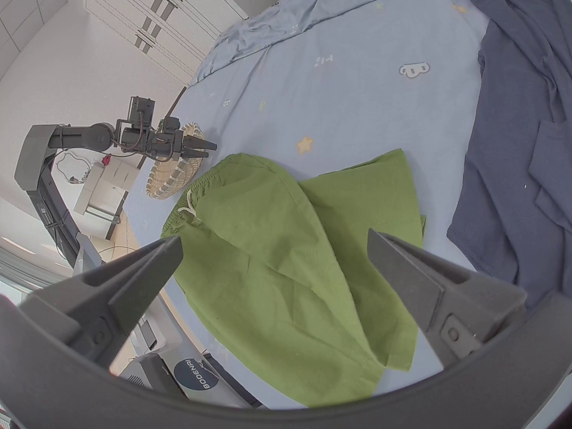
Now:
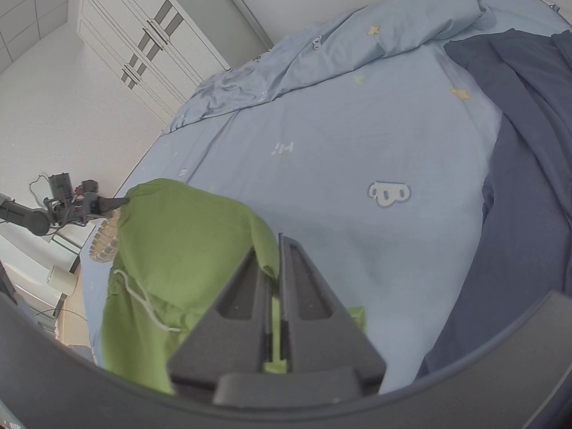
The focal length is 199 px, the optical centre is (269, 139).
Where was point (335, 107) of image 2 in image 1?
[363, 27]
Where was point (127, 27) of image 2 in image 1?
out of view
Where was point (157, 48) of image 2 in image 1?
[171, 6]
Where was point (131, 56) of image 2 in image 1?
[144, 19]
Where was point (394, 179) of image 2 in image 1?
[417, 61]
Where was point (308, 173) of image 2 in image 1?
[350, 70]
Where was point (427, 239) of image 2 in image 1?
[445, 91]
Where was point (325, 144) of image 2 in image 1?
[360, 50]
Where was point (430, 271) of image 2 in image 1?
[452, 108]
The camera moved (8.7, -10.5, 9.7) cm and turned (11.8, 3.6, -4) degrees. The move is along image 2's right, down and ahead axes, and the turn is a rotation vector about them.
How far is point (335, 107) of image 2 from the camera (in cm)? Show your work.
In image 1: (363, 27)
Lens distortion: too large to triangulate
Depth: about 39.7 cm
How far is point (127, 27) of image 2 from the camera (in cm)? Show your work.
In image 1: out of view, so can't triangulate
Depth: about 133.2 cm
